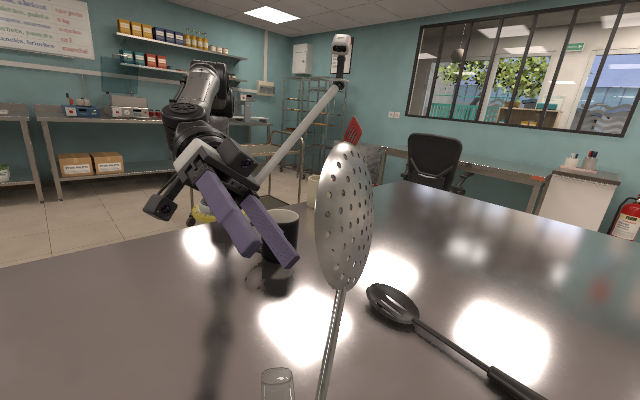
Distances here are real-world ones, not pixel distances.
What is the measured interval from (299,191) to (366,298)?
7.919ft

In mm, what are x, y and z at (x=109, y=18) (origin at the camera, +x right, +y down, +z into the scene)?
(-2530, -2181, 3399)

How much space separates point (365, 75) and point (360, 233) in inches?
174.12

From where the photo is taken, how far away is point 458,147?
2.466 metres

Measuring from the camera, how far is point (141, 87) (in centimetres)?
381.3

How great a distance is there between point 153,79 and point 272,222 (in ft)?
14.821

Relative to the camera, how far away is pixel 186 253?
1.966ft

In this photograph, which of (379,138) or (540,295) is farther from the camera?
(379,138)

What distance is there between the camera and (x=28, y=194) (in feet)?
10.367

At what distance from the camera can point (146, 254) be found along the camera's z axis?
0.582 meters

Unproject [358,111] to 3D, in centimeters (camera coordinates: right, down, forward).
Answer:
(59.2, -136.0, 434.8)

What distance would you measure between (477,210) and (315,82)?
4.411 metres

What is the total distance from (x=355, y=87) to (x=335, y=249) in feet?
14.874

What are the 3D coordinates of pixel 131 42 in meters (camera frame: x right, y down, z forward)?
(-2.403, -2.008, 3.606)

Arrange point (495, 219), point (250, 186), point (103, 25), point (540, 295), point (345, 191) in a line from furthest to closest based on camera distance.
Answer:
point (103, 25), point (495, 219), point (540, 295), point (250, 186), point (345, 191)

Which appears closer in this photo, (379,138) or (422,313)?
(422,313)

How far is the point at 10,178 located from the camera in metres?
2.869

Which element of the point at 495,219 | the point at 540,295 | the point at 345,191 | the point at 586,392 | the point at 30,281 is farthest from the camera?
the point at 495,219

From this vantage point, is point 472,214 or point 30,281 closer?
point 30,281

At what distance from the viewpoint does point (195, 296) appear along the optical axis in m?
0.474

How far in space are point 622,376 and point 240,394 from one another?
1.701 feet

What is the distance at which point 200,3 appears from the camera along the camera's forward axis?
371.4 centimetres

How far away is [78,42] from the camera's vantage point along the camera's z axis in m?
3.265
